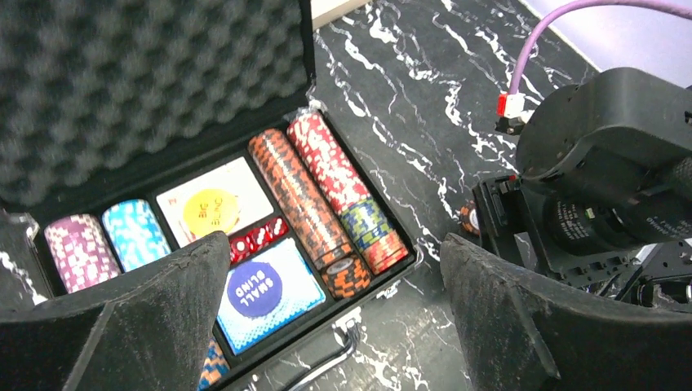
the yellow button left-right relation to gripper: left
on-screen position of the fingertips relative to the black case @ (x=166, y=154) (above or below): below
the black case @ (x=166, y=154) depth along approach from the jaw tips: 6.4 inches
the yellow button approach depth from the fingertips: 4.5 inches
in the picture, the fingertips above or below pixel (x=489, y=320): above
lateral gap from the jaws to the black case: 6.3 inches left
